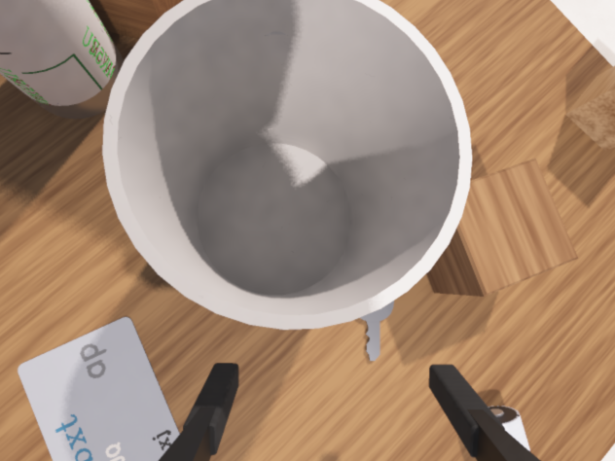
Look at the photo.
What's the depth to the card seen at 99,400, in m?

0.174 meters

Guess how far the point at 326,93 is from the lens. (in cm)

13.9 centimeters

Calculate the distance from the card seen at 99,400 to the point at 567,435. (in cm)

23.8 centimeters

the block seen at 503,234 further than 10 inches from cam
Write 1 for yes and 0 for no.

0

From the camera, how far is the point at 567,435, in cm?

20.2 centimeters

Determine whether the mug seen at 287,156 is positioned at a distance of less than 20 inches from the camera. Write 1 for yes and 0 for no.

1

